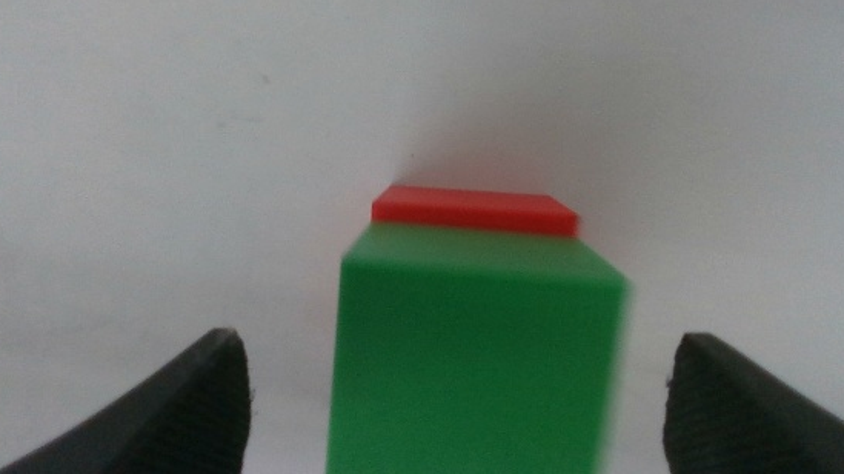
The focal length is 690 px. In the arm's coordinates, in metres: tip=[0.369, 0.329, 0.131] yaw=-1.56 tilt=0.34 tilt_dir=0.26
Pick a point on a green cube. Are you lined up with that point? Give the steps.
Green cube: pixel (474, 359)
Going straight down, the gripper lands at: (463, 340)
Gap right in the picture ≈ 0.002 m
Gap up in the picture ≈ -0.004 m
Picture right, in the arm's axes = (cos(yaw), sin(yaw)) = (cos(-1.56), sin(-1.56)) = (0.011, -1.000)
Picture up, in the arm's axes = (-sin(yaw), cos(yaw)) = (1.000, 0.011)
Move = gap right × picture right + gap up × picture up = 0.002 × (0.011, -1.000) + (-0.004) × (1.000, 0.011) = (-0.004, -0.002) m
Target = tip + move = (0.369, 0.329) + (-0.004, -0.002) = (0.365, 0.327) m
Length of the move = √((-0.004)² + (-0.002)²) = 0.004 m
Lined up (within 0.02 m)? 0.004 < 0.02, so yes
